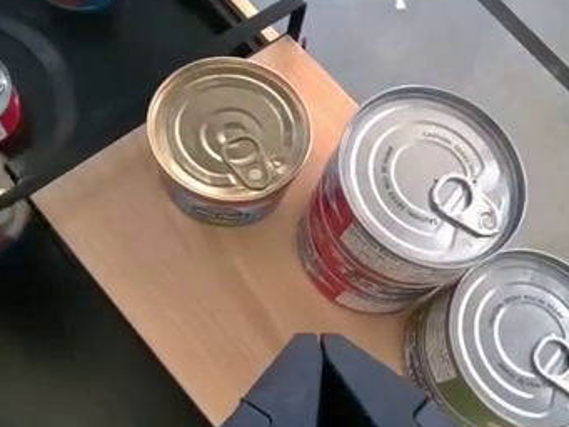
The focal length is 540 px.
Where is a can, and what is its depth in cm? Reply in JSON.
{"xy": [227, 122], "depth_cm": 28.6}
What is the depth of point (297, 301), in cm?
31.2
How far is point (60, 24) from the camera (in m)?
0.52
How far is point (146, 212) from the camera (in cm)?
31.5
